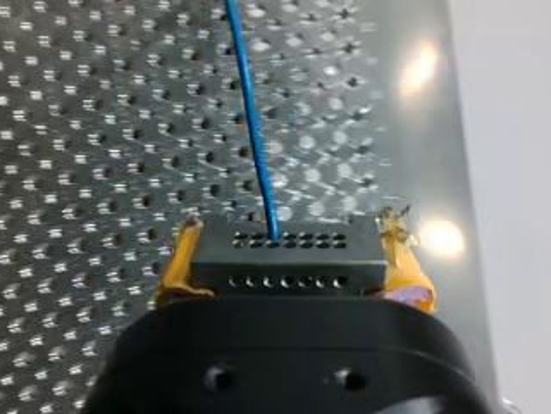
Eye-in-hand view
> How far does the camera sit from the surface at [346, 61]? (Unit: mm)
318 millimeters.
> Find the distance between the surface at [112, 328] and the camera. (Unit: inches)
12.4 inches.
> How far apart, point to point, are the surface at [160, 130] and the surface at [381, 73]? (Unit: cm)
13.9 centimeters.
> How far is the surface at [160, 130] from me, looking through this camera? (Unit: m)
0.316 meters.
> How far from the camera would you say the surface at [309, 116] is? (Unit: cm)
31.7 centimeters.
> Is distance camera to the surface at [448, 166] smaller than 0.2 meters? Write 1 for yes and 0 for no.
0
